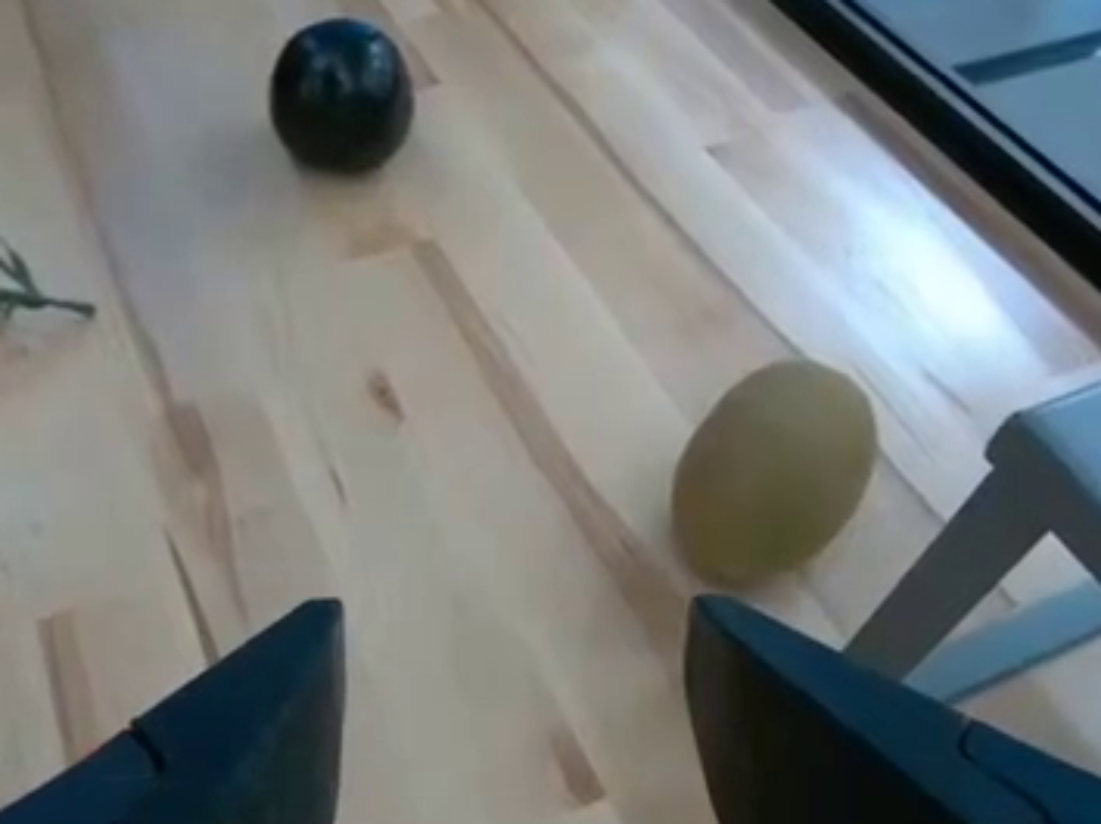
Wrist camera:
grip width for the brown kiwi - 1.9in
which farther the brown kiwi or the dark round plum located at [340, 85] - the dark round plum
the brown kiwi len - 2.8in
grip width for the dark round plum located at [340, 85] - 2.2in
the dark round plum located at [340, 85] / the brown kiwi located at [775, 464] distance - 8.9in
